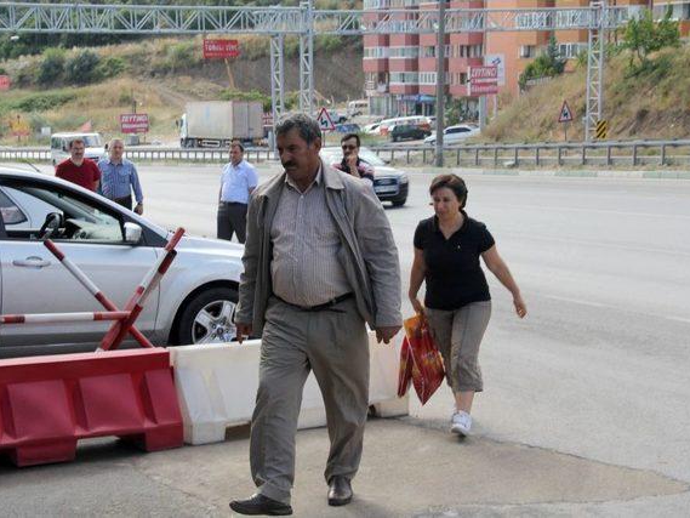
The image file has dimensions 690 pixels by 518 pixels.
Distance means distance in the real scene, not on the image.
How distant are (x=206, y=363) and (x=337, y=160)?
70.0 ft

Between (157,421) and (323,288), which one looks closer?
(323,288)

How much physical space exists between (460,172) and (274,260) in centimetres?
3879

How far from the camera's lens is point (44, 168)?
2294 inches

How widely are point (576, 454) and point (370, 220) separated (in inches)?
87.0

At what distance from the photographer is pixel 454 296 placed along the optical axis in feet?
24.5

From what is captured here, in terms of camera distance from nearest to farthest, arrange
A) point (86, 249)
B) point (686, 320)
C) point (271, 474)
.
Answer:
point (271, 474)
point (86, 249)
point (686, 320)

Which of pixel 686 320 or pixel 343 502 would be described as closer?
pixel 343 502

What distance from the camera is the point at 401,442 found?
7336mm

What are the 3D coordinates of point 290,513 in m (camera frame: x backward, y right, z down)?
(-5.64, -0.25, 1.16)

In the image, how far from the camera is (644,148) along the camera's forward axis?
1888 inches

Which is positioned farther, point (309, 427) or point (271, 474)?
point (309, 427)

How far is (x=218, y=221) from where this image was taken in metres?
15.4

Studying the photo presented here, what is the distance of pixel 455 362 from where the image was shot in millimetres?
7437

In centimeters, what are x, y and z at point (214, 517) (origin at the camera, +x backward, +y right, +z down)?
(-591, -63, 123)

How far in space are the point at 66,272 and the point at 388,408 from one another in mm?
2538

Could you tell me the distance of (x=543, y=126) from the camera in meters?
60.8

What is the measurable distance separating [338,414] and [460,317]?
1.79 meters

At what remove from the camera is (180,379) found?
7.13 metres

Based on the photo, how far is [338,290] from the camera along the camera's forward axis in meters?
5.66

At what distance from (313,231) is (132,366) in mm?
1868

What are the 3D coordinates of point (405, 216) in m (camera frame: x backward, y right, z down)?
(-25.48, 1.25, -0.88)

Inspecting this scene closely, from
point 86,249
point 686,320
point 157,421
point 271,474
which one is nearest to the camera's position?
point 271,474
